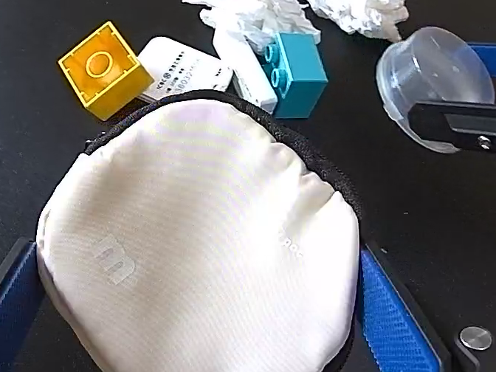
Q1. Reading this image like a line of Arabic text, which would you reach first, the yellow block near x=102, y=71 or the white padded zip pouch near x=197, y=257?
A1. The white padded zip pouch

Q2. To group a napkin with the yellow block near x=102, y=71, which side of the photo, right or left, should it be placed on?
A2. Left

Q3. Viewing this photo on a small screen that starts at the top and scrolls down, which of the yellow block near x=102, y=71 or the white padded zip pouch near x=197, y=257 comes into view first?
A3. The yellow block

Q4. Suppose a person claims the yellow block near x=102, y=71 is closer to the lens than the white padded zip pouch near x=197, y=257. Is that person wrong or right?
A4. Wrong

